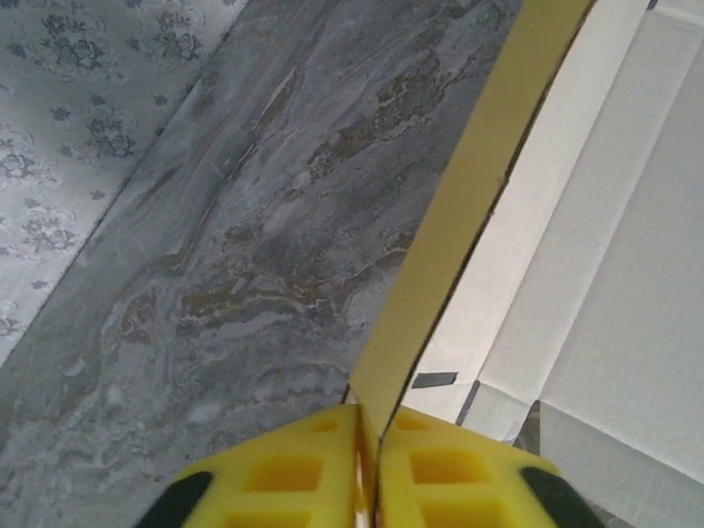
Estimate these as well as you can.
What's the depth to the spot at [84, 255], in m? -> 0.448m
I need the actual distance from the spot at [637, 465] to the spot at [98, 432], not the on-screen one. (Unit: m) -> 0.397m
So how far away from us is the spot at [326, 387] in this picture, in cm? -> 27.5cm
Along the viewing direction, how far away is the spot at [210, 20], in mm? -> 410mm
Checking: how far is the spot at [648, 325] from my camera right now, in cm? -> 19.7cm
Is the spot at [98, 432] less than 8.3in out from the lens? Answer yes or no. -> no
